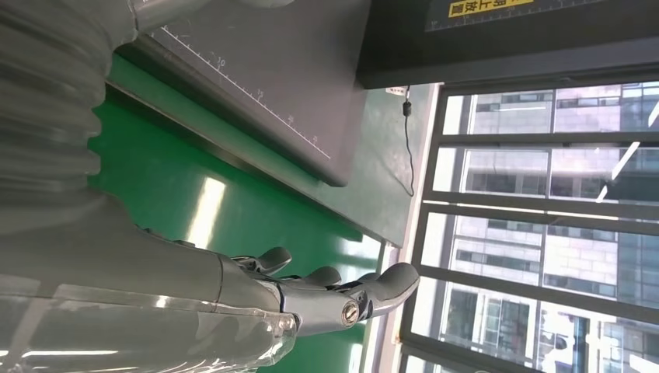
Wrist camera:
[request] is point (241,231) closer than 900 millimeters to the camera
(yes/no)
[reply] Yes.
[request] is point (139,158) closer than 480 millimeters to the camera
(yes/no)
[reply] Yes.
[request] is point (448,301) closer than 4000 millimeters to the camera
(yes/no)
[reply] Yes.
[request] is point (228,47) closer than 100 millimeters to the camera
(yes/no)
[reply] No.
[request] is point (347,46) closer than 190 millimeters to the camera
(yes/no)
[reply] No.
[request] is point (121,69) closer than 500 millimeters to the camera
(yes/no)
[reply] Yes.
